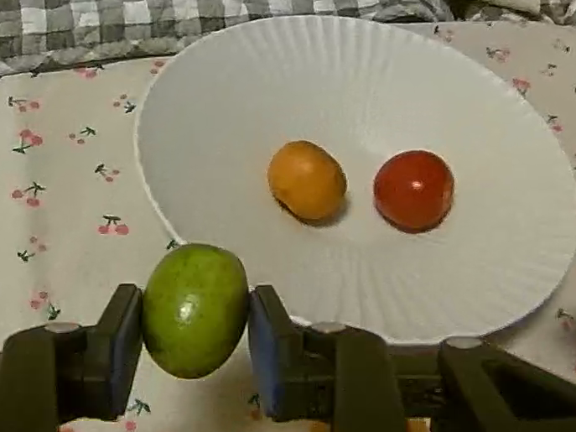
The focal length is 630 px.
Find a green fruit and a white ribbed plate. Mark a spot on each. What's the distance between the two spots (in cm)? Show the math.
Green fruit: at (197, 287), depth ~ 13.8 cm
White ribbed plate: at (370, 91), depth ~ 34.0 cm
Offset in the image plane ~ 11.7 cm
Depth offset = 34.0 - 13.8 = 20.2 cm
Total distance = sqrt(offset in the image plane**2 + depth offset**2) = sqrt(11.7**2 + 20.2**2) = 23.3 cm
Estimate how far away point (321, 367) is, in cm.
10.1
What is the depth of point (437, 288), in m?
0.24
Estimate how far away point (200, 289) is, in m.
0.14
